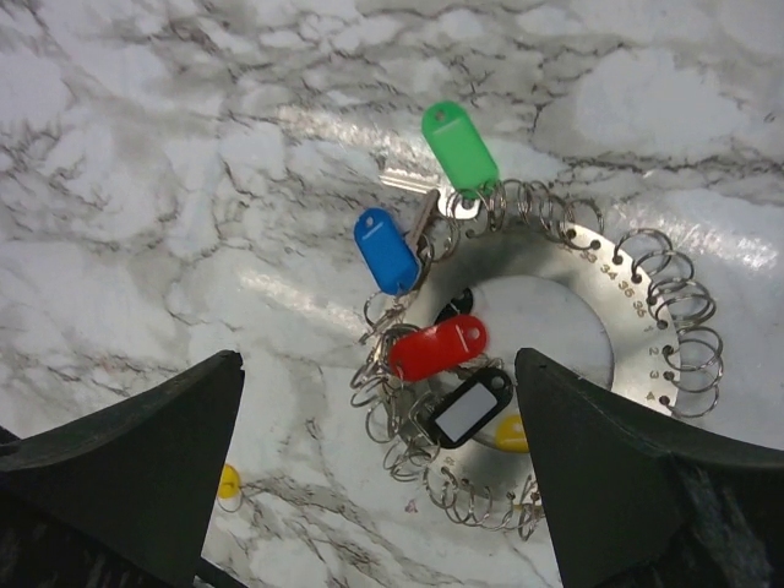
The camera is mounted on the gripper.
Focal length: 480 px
If you index the photo as a matrix with rows counted from the top, does the green key near (450, 134) sit in an earlier row than the red key near (453, 342)?
yes
Reading the image line by line, starting at the top like a page of text, which of the green key near (450, 134) or the red key near (453, 342) comes later?
the red key
